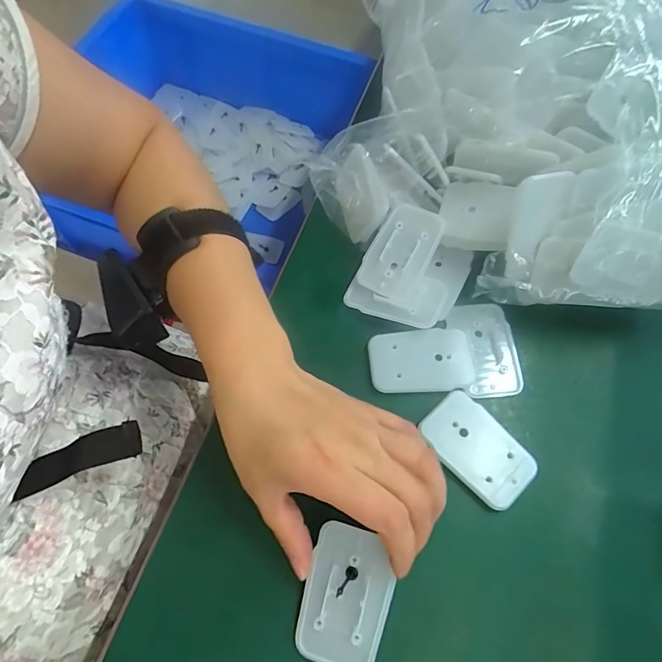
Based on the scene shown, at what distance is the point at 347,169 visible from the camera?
1.071ft

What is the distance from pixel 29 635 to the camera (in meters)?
0.25

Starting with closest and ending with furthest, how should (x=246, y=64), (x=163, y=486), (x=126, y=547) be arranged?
(x=126, y=547) < (x=163, y=486) < (x=246, y=64)

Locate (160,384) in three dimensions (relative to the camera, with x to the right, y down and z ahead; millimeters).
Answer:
(-146, 45, 366)

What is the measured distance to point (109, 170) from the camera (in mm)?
268

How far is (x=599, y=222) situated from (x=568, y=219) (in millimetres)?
19

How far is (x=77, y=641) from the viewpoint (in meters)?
0.27

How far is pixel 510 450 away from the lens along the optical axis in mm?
264

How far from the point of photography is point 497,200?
0.969 ft

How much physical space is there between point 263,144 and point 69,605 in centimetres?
61.9

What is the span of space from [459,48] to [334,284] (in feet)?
0.60

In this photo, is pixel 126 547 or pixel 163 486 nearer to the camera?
pixel 126 547

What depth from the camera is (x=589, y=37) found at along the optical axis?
26.2 centimetres

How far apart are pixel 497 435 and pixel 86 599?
27.8 cm

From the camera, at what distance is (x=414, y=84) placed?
1.004ft

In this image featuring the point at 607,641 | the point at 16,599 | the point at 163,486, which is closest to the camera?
the point at 16,599

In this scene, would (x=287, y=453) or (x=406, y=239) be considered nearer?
(x=287, y=453)

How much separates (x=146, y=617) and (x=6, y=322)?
247mm

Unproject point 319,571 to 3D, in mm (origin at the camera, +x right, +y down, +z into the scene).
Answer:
(-6, 131, 234)

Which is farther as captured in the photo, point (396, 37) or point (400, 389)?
point (396, 37)

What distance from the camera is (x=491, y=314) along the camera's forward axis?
1.007 feet

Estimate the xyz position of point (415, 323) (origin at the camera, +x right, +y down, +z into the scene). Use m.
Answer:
(0.059, -0.005, 0.298)

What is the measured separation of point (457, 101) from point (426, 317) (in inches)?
5.71
